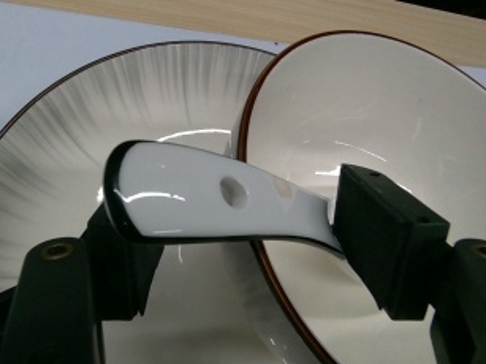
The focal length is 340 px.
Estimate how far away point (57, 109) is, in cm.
12.0
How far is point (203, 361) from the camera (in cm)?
11.9
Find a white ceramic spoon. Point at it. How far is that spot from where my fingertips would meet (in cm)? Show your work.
Where the fingertips would meet: at (258, 196), depth ≈ 11.2 cm
White ceramic spoon: at (187, 195), depth ≈ 5.3 cm
Forward = object depth − fingertip depth = 5.3 − 11.2 = -5.9 cm
Right of the fingertips ≈ -1.6 cm
Down from the fingertips ≈ -0.1 cm
Total distance = √(forward² + right² + down²) = √((-5.9)² + (-1.6)² + (-0.1)²) = 6.1 cm
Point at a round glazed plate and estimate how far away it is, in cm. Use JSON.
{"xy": [360, 102], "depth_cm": 12.9}
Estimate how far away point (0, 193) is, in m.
0.10
